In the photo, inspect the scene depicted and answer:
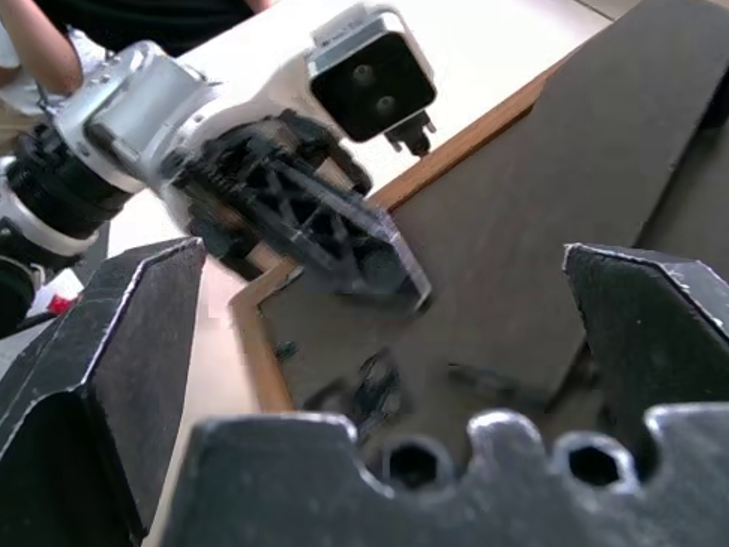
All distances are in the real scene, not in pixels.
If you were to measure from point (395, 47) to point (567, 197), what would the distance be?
3.12 inches

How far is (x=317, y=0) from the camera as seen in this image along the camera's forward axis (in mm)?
637

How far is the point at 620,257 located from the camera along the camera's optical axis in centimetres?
8.9

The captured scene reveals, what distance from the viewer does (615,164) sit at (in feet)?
0.62

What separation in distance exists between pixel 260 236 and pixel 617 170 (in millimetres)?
115

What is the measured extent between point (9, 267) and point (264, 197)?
17.9 centimetres

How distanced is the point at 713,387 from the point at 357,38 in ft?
0.58

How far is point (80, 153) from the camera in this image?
26.3 centimetres

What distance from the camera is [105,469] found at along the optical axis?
0.06m

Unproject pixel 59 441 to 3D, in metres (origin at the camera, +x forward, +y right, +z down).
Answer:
(0.060, -0.031, 0.017)

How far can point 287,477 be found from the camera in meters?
0.05

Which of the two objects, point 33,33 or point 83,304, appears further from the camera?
point 33,33

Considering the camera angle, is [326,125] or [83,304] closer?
[83,304]

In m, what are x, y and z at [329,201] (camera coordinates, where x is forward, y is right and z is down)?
(0.176, -0.011, -0.022)

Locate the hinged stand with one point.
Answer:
[621, 141]

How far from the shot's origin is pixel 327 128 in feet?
0.74

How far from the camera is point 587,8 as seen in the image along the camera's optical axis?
1.354 ft

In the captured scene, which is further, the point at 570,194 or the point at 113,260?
the point at 570,194
